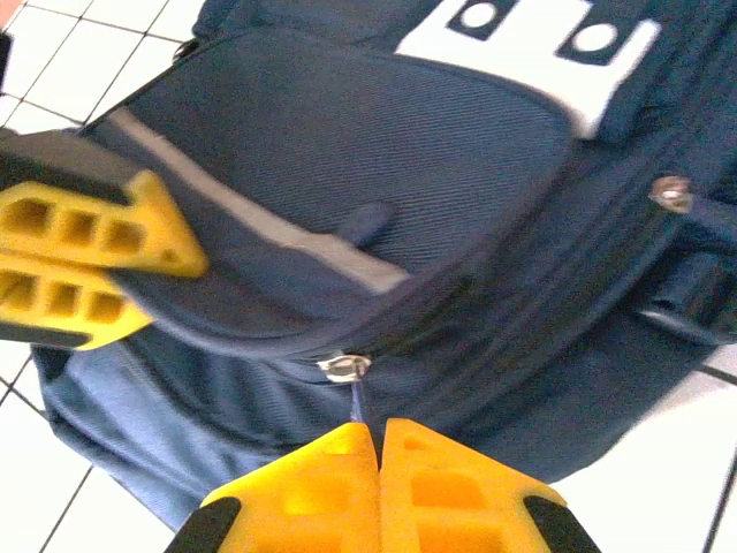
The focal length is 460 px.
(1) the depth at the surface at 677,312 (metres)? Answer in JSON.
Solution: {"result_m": 0.151}
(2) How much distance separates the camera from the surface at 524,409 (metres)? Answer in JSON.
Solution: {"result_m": 0.150}
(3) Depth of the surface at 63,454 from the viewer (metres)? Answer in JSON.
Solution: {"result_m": 0.291}
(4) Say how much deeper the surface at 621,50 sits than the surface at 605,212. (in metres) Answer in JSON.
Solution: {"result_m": 0.033}
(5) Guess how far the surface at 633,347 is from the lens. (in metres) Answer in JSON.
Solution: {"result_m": 0.156}
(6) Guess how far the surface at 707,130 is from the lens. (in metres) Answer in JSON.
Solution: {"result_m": 0.161}
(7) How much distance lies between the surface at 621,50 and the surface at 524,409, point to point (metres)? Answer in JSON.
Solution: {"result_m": 0.151}
